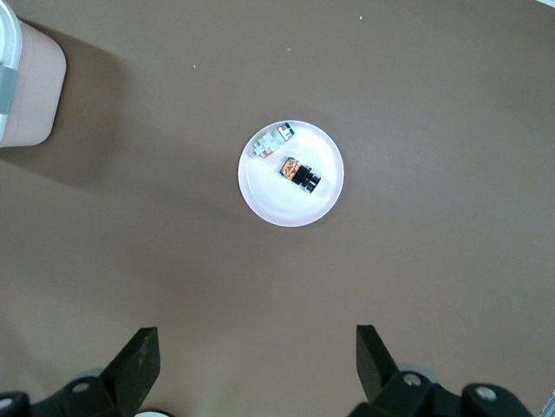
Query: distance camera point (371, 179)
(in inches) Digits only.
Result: 23.4
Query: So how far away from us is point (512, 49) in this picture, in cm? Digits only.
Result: 54.6
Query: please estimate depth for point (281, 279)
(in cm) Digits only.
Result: 63.2
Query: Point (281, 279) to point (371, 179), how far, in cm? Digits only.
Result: 24.7
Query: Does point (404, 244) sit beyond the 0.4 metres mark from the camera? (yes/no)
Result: yes
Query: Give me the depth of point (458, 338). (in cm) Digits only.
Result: 62.5
